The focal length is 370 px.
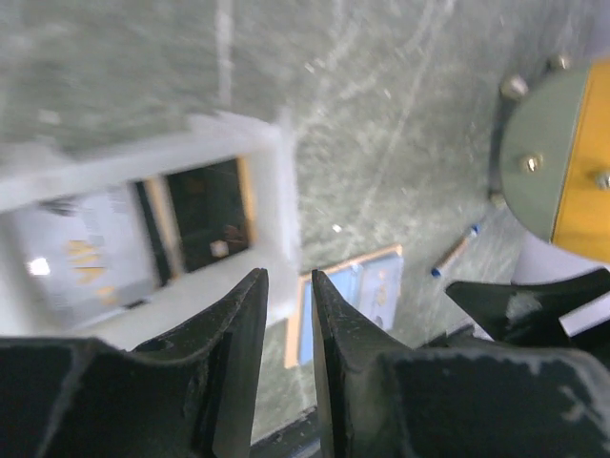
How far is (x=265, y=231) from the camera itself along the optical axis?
28.0 cm

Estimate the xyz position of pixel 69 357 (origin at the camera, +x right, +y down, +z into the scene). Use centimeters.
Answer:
(-2.0, 1.1, 3.2)

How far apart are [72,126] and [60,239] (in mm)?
62

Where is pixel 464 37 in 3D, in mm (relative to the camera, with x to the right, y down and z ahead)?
(166, -200, 381)

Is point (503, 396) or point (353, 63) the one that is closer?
point (503, 396)

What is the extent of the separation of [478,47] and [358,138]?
0.635 feet

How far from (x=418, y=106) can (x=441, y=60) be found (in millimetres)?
51

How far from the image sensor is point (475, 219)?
20.88 inches

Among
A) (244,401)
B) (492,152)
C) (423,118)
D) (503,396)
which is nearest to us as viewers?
(503,396)

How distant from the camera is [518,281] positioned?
764 mm

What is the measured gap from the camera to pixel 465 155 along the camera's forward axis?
45.6cm

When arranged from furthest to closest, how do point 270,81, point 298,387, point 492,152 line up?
point 492,152, point 298,387, point 270,81

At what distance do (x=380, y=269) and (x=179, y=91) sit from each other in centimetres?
26.6

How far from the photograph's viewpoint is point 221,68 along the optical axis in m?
0.240

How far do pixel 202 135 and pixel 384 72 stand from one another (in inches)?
7.02

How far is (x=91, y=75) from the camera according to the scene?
0.652 feet

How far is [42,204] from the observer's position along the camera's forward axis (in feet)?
0.599

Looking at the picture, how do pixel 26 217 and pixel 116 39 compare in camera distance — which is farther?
pixel 116 39

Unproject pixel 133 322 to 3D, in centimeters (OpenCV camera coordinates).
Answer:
(-10.5, 5.6, 22.9)

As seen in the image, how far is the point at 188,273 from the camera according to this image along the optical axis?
0.869 feet

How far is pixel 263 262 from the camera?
0.944 feet

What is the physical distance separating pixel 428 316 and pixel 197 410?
52.7 centimetres

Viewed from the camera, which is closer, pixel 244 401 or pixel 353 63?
pixel 244 401
